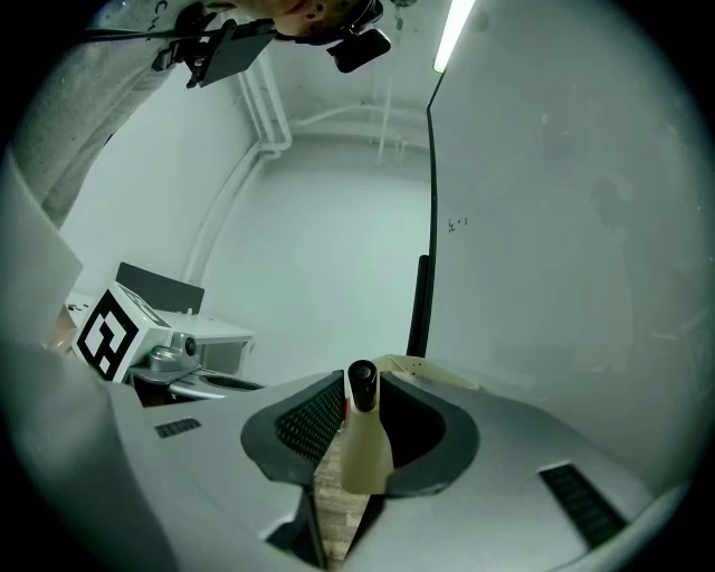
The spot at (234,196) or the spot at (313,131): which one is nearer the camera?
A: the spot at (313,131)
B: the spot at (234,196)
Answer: B
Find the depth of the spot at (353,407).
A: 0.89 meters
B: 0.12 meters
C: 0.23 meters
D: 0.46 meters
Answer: B
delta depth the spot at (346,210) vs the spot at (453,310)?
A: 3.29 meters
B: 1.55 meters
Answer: B
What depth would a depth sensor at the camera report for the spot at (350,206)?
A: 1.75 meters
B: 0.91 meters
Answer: A
